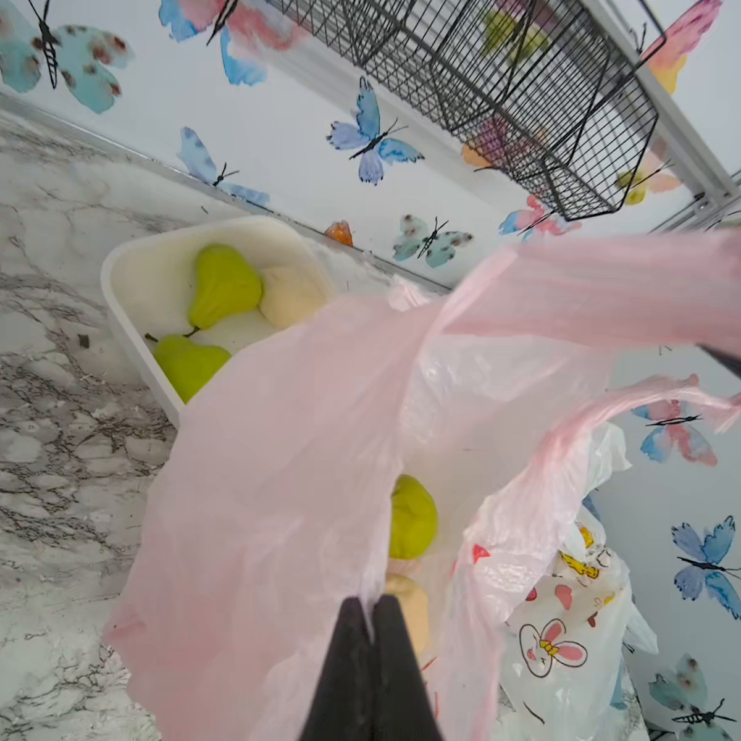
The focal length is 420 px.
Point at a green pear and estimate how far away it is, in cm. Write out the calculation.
Pixel: (228, 281)
Edge pixels: (197, 284), (262, 293)
Span in pixels = √((262 − 197)² + (293 − 284)²) = 66 px
Actual span ≈ 6.8 cm
Distance from the camera = focal length × actual span ÷ span in pixels = 420 × 6.8 ÷ 66 = 43.3 cm
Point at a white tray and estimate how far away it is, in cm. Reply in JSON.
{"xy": [150, 279], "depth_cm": 43.1}
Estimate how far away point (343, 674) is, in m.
0.07
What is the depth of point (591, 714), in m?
0.43
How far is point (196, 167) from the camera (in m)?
0.56
